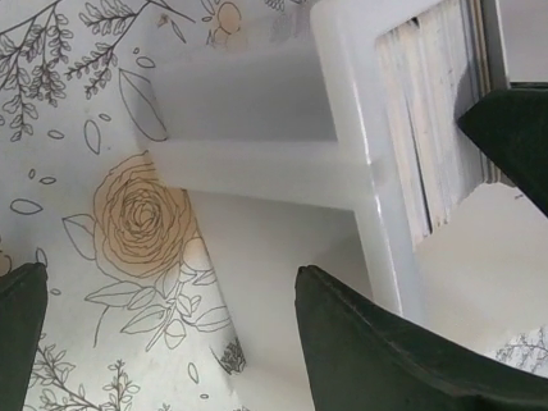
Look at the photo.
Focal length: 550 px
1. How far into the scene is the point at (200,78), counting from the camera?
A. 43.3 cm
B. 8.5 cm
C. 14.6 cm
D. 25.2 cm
C
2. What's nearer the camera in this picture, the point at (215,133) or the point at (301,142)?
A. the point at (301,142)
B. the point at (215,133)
A
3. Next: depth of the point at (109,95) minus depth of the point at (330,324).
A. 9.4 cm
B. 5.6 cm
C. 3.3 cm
C
